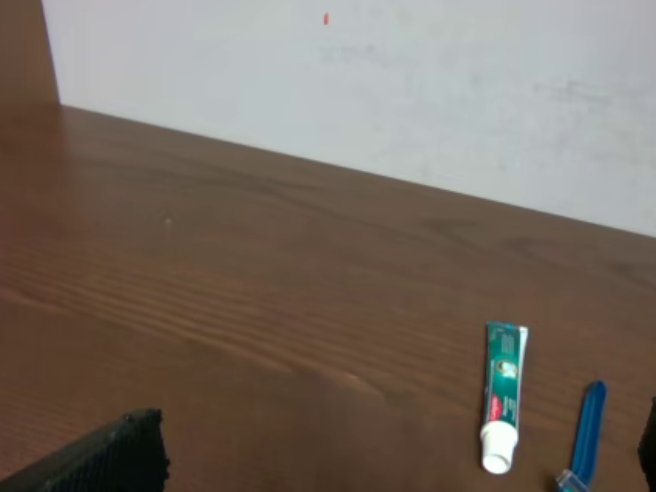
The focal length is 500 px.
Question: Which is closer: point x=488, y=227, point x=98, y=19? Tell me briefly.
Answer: The closer one is point x=488, y=227.

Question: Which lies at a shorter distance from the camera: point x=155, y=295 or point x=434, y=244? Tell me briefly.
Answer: Point x=155, y=295 is the nearer one.

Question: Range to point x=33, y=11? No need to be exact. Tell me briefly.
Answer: Depth: 66 centimeters.

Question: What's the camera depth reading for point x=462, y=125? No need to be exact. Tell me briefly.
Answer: It's roughly 57 centimeters from the lens.

